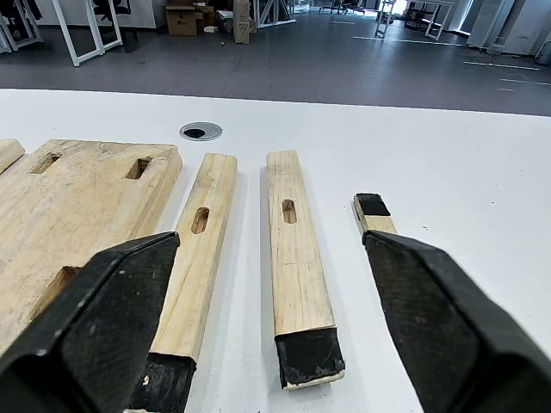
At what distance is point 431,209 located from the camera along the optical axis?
0.276m

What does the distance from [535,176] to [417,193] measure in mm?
185

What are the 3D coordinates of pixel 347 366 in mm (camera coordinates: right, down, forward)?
(45, 89, 161)

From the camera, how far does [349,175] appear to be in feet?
1.022

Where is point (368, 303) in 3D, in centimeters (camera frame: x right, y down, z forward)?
(6.9, 6.0, 19.2)

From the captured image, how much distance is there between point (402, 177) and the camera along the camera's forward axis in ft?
1.032

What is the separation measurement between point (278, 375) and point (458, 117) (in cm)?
52.7

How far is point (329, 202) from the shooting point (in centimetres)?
27.4

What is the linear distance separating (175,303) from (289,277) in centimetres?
7.5

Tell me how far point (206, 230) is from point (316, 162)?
0.184 metres

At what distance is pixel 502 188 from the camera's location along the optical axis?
0.311m

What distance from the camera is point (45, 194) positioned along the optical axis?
0.218 m

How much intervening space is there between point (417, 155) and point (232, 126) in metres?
0.262

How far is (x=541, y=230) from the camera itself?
26.3cm

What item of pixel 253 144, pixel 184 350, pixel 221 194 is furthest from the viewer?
pixel 253 144

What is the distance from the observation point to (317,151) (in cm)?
34.9

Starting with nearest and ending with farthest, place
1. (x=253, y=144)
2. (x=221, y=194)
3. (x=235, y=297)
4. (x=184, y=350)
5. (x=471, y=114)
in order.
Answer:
(x=184, y=350)
(x=235, y=297)
(x=221, y=194)
(x=253, y=144)
(x=471, y=114)

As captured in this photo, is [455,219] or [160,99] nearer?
[455,219]

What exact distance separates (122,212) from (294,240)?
138 mm

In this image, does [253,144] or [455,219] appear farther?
[253,144]

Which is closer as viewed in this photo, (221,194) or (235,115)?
(221,194)

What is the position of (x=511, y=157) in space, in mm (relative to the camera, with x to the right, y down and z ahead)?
(337, -91, 369)

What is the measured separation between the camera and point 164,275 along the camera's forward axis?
0.091 meters
